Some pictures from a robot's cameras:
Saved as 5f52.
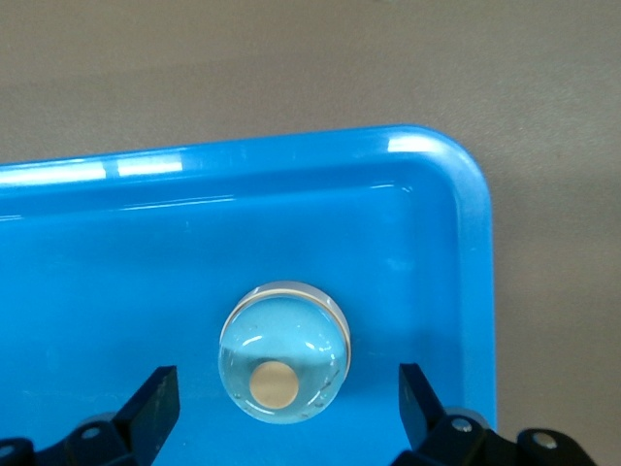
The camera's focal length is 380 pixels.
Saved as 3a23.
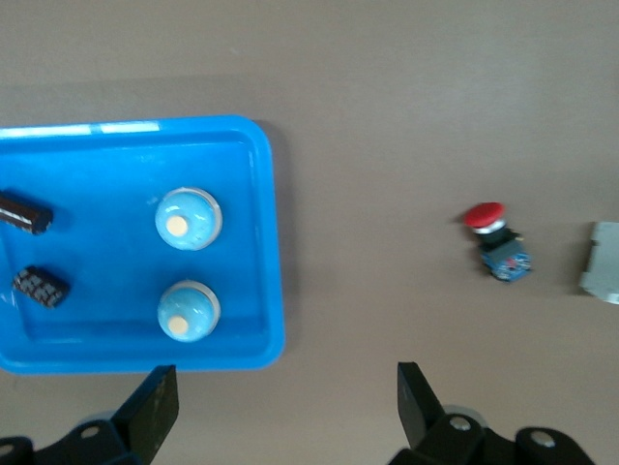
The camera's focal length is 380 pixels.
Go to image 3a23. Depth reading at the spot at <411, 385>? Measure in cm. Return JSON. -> {"result_cm": 12.8}
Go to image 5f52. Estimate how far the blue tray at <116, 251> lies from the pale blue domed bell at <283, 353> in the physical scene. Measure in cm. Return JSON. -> {"result_cm": 10.4}
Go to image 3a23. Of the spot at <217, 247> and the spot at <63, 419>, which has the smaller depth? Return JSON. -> {"result": "spot at <217, 247>"}
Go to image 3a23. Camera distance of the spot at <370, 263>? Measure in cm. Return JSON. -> {"result_cm": 40.2}
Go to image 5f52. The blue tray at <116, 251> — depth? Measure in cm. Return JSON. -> {"result_cm": 19.2}
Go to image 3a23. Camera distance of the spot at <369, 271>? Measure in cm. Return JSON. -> {"result_cm": 40.4}
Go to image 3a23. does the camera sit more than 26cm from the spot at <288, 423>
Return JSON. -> {"result": true}
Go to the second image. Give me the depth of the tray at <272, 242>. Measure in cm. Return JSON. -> {"result_cm": 36.8}
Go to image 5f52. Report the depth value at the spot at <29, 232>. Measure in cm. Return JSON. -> {"result_cm": 19.3}
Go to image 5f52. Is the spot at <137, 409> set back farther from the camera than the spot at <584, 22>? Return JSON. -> {"result": false}
